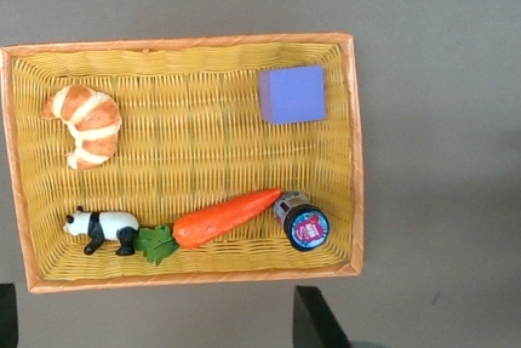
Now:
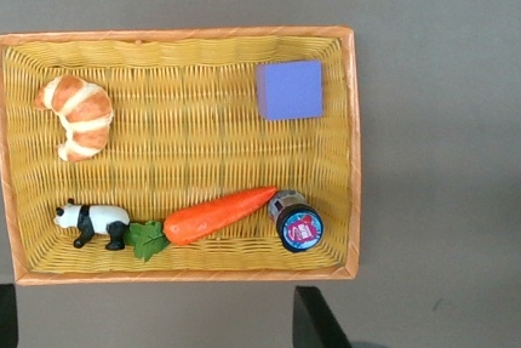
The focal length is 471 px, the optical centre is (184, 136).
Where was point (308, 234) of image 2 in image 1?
[315, 233]
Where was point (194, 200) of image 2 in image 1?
[201, 204]
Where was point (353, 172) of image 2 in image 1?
[355, 172]
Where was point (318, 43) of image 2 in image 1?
[318, 48]
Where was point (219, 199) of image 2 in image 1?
[226, 202]
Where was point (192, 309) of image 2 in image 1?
[200, 311]
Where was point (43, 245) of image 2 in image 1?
[53, 253]
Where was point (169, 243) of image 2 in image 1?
[178, 246]
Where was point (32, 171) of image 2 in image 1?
[41, 180]
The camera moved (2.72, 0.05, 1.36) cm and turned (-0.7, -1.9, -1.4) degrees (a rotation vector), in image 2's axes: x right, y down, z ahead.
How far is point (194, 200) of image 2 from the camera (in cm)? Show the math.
Same point in image 1: (201, 204)
Lens distortion: small
With the camera's turn undone = (201, 204) rotated by (0.7, 1.9, 1.4) degrees = (215, 199)
Parallax in x = 215 - 194 = 21 px
Pixels from centre = 215 - 184 = 31 px
Depth = (focal length · move right - pixels from centre · move ahead) / parallax = (471 · 2.72 - 31 · 1.36) / 21 = (1281.12 - 42.16) / 21 = 1238.96 / 21 = 59.0 cm
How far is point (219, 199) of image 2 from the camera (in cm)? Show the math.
Same point in image 1: (226, 202)
Lens distortion: small
With the camera's turn undone = (226, 202) rotated by (0.7, 1.9, 1.4) degrees = (240, 198)
Parallax in x = 240 - 219 = 21 px
Pixels from centre = 240 - 184 = 56 px
Depth = (focal length · move right - pixels from centre · move ahead) / parallax = (471 · 2.72 - 56 · 1.36) / 21 = (1281.12 - 76.16) / 21 = 1204.96 / 21 = 57.4 cm
